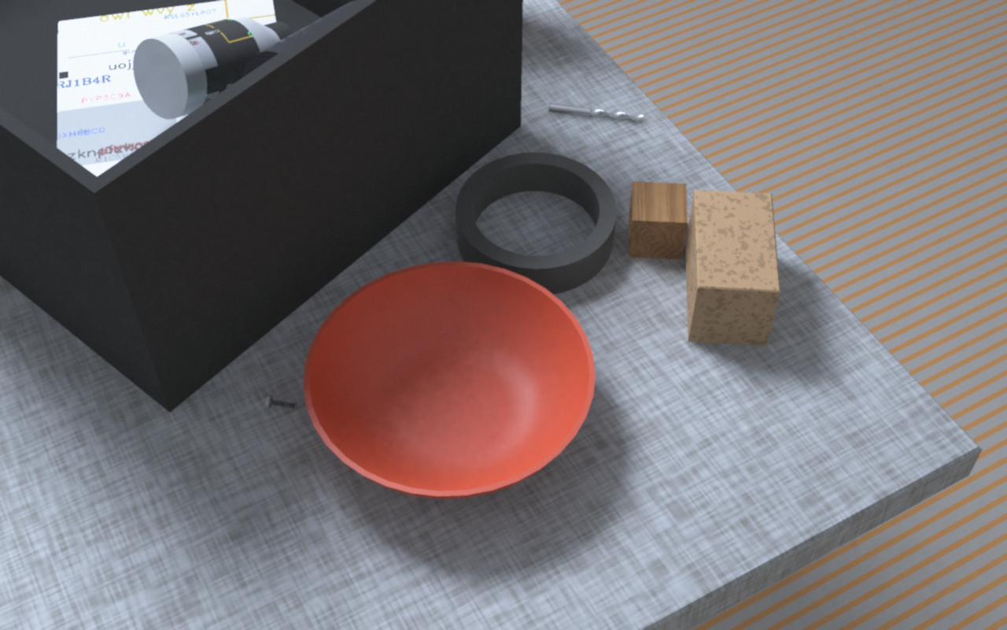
Estimate the camera's range to the bottle at pixel 199,62.
about 765 millimetres
Tell me the width of the cube at pixel 658,220 in the real world.
about 34 millimetres
